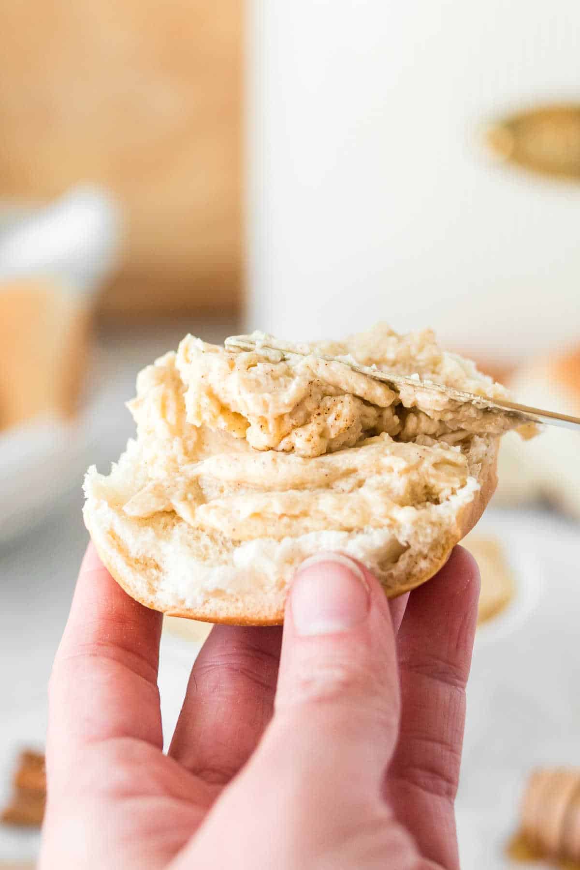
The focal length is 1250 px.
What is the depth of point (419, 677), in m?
0.27
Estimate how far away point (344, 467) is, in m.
0.23
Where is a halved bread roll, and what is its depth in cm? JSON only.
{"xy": [290, 472], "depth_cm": 23.3}
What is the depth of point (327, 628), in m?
0.21
